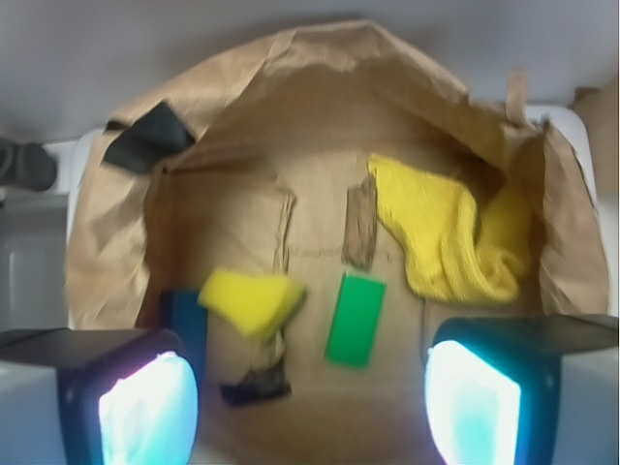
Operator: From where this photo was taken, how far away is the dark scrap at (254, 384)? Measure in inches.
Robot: It's roughly 8.6 inches from the lens.
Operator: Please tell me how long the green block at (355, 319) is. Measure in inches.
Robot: It comes to about 2.5 inches.
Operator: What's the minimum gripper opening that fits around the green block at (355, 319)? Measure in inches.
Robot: roughly 1.2 inches
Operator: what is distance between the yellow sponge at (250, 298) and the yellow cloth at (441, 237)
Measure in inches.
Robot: I get 5.1 inches.
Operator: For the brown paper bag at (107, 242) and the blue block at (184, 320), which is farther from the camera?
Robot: The blue block is further away.
